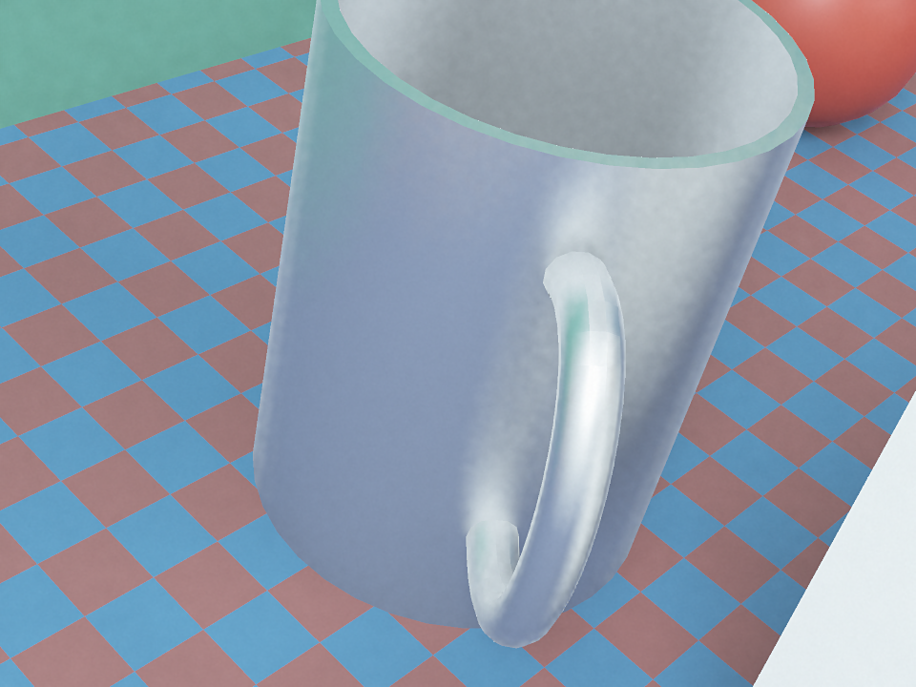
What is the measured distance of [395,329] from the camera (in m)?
0.237

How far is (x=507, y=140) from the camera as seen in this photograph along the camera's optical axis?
0.683 feet

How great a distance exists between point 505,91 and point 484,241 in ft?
0.281

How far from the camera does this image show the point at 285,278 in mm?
262

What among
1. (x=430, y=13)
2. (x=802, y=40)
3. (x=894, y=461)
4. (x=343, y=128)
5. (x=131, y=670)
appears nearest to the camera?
(x=894, y=461)

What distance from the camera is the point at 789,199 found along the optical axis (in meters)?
0.430

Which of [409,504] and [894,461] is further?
[409,504]

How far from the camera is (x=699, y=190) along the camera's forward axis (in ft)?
0.711

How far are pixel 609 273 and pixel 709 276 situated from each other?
2.2 cm

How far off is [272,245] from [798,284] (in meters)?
0.149

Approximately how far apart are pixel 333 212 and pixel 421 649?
3.60 inches

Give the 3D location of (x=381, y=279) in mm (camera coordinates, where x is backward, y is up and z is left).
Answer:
(-233, 11, 13)

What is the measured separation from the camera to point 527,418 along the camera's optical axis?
0.794ft

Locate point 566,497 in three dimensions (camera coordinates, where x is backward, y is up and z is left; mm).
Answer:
(-206, -23, -16)

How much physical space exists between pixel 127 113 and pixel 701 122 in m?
0.186

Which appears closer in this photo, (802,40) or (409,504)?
(409,504)

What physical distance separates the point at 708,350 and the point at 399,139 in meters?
0.078

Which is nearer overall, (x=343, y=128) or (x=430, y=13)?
(x=343, y=128)

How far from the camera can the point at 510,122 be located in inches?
11.85

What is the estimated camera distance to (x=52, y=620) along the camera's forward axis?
0.859 ft

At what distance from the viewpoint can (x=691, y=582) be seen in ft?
0.987

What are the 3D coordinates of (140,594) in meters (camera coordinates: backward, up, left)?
(-0.270, -0.049, 0.062)

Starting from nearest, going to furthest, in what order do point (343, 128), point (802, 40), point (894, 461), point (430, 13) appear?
1. point (894, 461)
2. point (343, 128)
3. point (430, 13)
4. point (802, 40)
